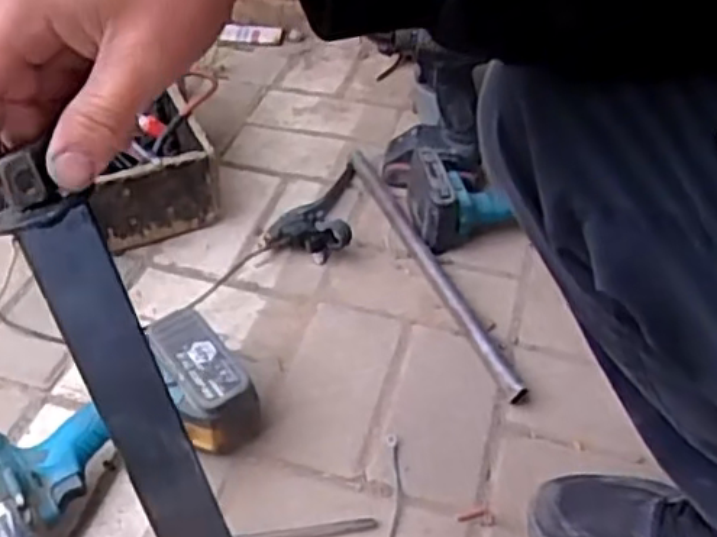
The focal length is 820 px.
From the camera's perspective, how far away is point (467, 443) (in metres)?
0.706

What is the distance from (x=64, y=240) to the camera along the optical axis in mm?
295

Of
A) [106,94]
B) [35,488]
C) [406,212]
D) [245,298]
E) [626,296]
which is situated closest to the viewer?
[106,94]

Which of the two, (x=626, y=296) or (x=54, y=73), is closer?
(x=54, y=73)

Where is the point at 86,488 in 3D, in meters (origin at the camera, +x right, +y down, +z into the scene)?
(-0.212, 0.172, 0.623)

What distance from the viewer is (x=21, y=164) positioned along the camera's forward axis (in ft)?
0.929

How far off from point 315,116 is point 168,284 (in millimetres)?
381

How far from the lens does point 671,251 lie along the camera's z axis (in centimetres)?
37.8

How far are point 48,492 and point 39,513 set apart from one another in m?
0.016

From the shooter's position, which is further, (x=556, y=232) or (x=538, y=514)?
(x=538, y=514)

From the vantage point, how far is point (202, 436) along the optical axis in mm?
659

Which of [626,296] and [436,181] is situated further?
[436,181]

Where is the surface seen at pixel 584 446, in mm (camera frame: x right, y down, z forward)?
(188, 150, 718)

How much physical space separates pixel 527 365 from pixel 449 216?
17.4cm

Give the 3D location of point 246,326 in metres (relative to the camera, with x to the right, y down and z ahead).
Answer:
(-0.111, 0.057, 0.808)

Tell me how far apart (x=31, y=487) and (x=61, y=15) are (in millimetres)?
441

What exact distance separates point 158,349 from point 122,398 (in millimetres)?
345

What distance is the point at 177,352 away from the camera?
0.662 meters

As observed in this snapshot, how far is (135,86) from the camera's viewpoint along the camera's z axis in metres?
0.275

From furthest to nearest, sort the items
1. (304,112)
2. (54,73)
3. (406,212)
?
(304,112) > (406,212) > (54,73)

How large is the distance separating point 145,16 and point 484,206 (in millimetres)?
642

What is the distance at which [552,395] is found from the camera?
752mm

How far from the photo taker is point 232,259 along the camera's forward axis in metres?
0.874
